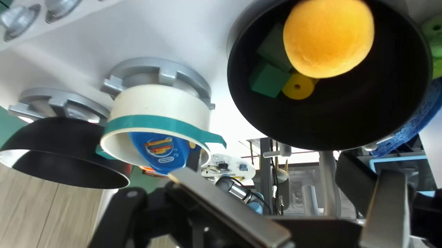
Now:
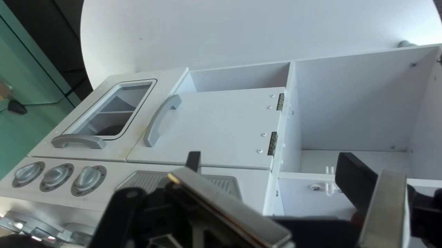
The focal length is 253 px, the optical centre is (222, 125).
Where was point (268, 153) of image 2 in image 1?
out of view
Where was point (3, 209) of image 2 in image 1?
[12, 92]
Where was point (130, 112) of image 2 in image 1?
out of view
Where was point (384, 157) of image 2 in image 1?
out of view
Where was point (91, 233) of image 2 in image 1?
[153, 64]
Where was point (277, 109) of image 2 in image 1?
out of view
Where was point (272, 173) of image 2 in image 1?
out of view
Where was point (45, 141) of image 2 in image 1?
out of view
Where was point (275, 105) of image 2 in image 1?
out of view
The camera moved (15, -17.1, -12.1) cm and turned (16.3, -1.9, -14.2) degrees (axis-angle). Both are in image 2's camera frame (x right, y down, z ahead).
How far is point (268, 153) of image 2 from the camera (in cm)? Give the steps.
Same point in image 1: out of view, so can't triangulate
Depth by eye ≈ 34.6 cm
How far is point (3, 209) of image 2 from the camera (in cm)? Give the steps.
Same point in image 1: (12, 92)
Lens distortion: small
Without the rotation = (12, 92) rotated by (-16.3, 1.9, 14.2) degrees = (36, 116)
Shift in y = 116 − 209 = -93 px
Pixels from centre = 116 − 125 = -9 px
Depth = (focal length × move down − pixels from centre × move ahead) ÷ shift = (253 × (-17.1) − (-9) × (-12.1)) ÷ (-93) = (-4326.3 − 108.9) ÷ (-93) = -4435.2 ÷ (-93) = 47.7 cm
